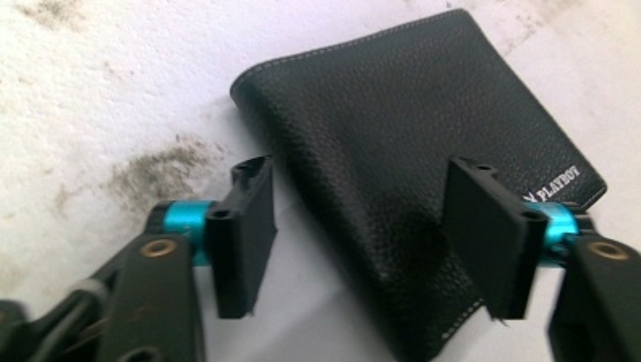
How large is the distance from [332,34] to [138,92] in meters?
0.08

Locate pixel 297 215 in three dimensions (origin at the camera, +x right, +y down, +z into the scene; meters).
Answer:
(-0.008, 0.011, 0.114)

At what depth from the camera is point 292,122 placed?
0.10 m

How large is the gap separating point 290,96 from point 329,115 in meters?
0.01

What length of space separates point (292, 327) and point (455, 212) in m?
0.06

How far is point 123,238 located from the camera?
0.10 metres

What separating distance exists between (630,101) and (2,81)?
0.28 m

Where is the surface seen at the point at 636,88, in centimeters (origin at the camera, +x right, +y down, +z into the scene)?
(18.4, -5.4, 19.9)

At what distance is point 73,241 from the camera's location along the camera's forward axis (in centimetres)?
9.5

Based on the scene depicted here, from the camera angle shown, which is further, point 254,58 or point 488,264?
point 254,58

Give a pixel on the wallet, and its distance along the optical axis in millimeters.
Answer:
[407,173], 107 millimeters

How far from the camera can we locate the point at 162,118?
11.6cm

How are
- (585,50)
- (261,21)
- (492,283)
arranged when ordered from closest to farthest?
(492,283), (261,21), (585,50)

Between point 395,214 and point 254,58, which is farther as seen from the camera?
point 254,58

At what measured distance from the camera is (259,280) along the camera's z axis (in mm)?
81

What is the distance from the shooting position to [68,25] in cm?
12.2

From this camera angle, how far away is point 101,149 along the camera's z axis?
0.351 feet

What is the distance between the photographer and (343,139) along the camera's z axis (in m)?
0.10
